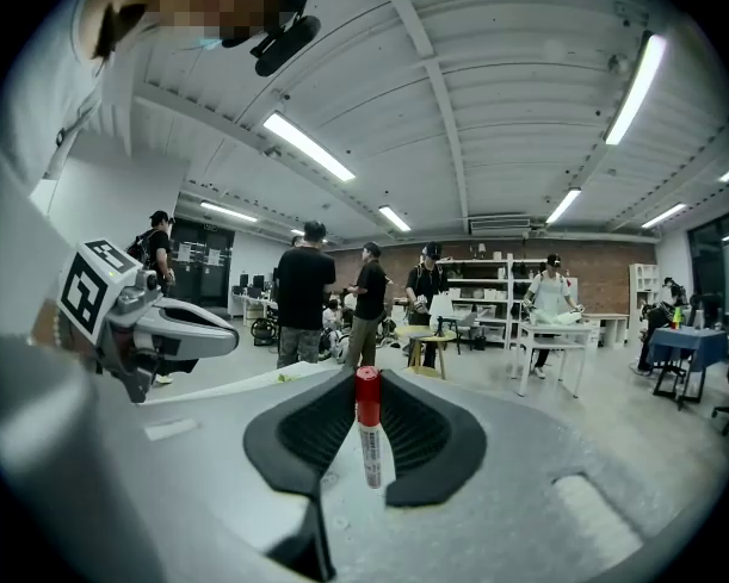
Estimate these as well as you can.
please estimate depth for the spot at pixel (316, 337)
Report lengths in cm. 146.1 cm.
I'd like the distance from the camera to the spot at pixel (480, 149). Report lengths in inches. 60.6 in.
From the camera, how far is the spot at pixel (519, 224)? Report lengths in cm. 266.1 cm.
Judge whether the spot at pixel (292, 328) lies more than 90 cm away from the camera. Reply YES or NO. YES.
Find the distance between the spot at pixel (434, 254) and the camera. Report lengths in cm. 191.2 cm.
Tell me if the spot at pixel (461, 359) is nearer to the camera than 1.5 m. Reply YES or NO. NO.
